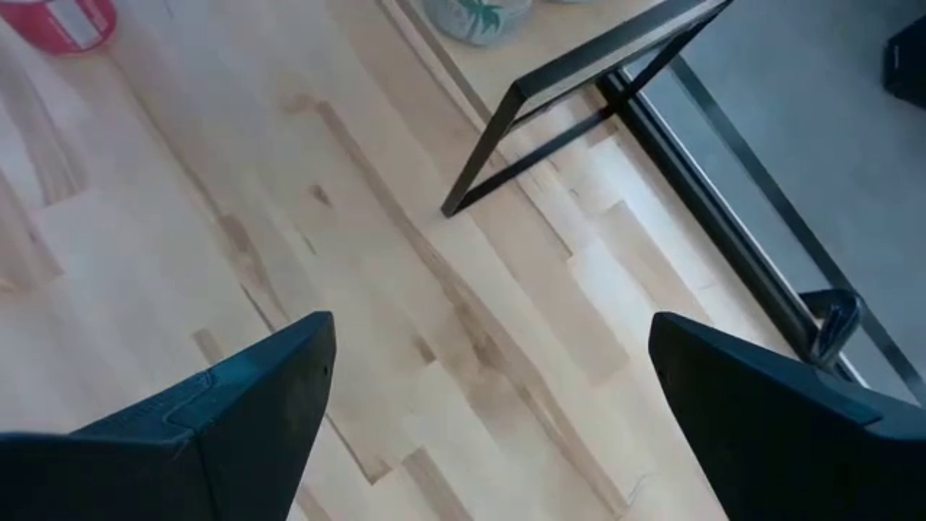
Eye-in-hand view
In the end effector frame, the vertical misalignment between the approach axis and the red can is 95 mm up.
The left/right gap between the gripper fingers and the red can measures 308 mm to the left.
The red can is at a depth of 352 mm.
